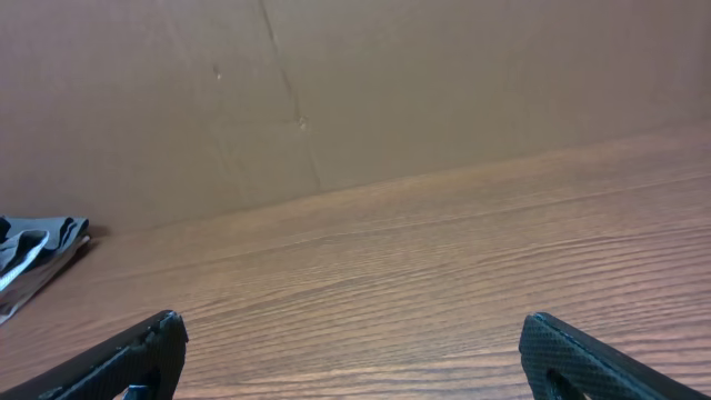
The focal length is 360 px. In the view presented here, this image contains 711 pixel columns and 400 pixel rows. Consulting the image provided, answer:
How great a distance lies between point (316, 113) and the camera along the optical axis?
1.908ft

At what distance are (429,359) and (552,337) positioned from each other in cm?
23.6

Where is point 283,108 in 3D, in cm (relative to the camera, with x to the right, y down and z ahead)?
(-11.0, -14.5, 57.9)

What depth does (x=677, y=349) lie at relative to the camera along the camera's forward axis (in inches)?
10.01

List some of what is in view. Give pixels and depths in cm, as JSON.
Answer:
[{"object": "grey fabric", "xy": [32, 256], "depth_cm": 55.0}]

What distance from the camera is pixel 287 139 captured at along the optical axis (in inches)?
23.75

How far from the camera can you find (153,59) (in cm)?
54.5

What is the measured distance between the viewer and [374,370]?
0.297 metres

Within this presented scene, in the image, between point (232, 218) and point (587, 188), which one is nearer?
point (587, 188)

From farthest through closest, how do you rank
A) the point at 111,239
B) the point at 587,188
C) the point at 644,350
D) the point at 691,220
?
the point at 111,239 → the point at 587,188 → the point at 691,220 → the point at 644,350

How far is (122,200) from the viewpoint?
66.4 cm

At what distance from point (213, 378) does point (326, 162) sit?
1.244ft

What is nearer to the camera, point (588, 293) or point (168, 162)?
point (588, 293)

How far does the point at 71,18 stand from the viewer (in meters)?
0.518

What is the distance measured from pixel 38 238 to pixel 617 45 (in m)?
0.940

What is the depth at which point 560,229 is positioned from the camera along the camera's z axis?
0.404 m

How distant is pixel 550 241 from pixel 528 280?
70 millimetres

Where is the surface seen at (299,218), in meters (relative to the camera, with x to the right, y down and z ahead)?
(-0.085, 0.032, 0.582)
